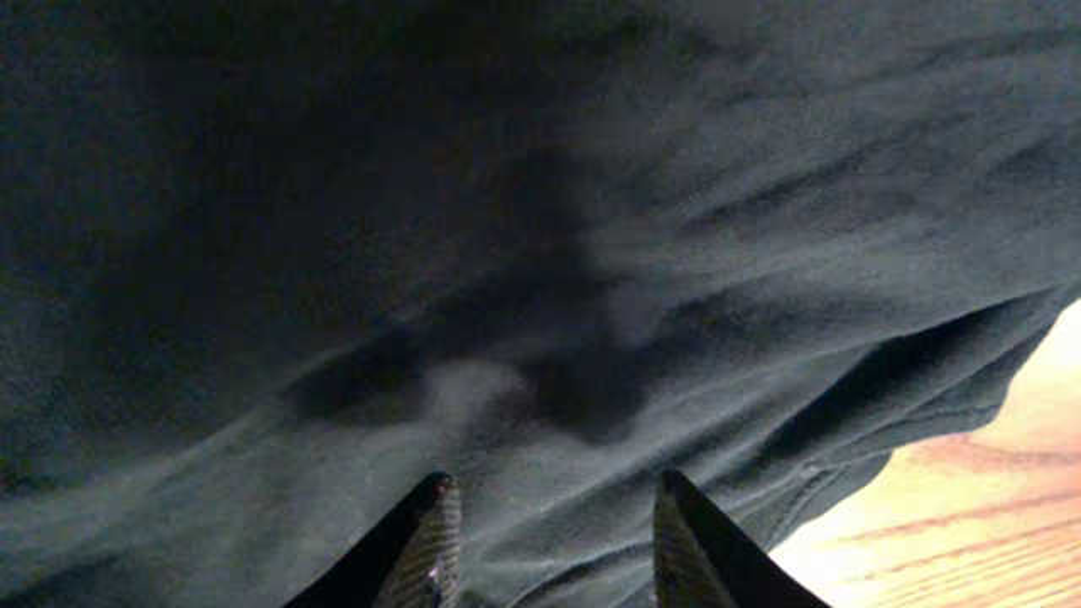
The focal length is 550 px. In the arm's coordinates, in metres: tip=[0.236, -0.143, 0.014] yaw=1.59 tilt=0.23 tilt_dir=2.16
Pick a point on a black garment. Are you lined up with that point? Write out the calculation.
Black garment: pixel (553, 247)
Spot straight below the gripper: (520, 431)
Gap right in the image ~ 0.007 m
Gap up in the image ~ 0.040 m
Image right, in the arm's axes = (cos(yaw), sin(yaw)) = (cos(1.59), sin(1.59)) = (-0.019, 1.000)
Image up, in the arm's axes = (-sin(yaw), cos(yaw)) = (-1.000, -0.019)
Move = gap right * image right + gap up * image up = 0.007 * (-0.019, 1.000) + 0.040 * (-1.000, -0.019) = (-0.040, 0.006) m
Goal = tip + move = (0.236, -0.143) + (-0.040, 0.006) = (0.196, -0.137) m
Distance to move = sqrt((-0.040)**2 + 0.006**2) = 0.040 m
Lined up (within 0.02 m)? 0.040 >= 0.02, so no
